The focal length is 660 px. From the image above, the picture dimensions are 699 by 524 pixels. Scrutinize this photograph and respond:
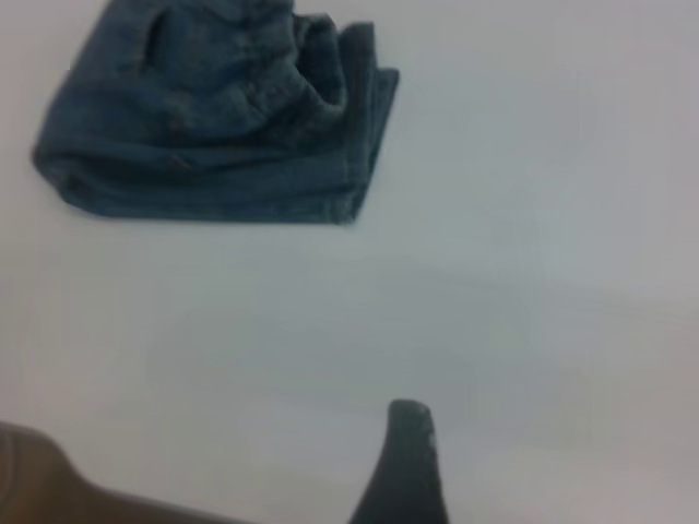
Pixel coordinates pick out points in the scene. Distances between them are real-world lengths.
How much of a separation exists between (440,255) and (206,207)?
0.192 m

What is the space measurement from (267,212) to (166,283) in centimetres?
9.8

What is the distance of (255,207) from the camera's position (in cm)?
54.1

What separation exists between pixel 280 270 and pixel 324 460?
152 millimetres

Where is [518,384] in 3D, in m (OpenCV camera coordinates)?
(0.120, 0.080, 0.456)

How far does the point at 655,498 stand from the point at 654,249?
191 mm

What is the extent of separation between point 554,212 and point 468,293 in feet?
0.351

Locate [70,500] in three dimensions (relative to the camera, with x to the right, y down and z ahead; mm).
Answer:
(-172, 147, 422)

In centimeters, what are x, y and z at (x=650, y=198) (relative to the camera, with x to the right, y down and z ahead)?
(24.8, -5.7, 54.2)

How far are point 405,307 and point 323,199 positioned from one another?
11.8 centimetres

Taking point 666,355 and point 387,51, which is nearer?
point 666,355

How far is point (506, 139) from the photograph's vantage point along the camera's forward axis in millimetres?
581

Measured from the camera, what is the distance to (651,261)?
0.508 meters

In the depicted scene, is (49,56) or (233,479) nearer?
(233,479)

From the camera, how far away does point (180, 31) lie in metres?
0.596

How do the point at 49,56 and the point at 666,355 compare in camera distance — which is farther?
the point at 49,56

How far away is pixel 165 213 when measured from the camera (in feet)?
1.772

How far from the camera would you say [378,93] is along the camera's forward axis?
60.8 cm

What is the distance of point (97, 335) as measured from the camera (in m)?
0.485

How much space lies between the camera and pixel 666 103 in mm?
600

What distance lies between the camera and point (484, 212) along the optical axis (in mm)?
538
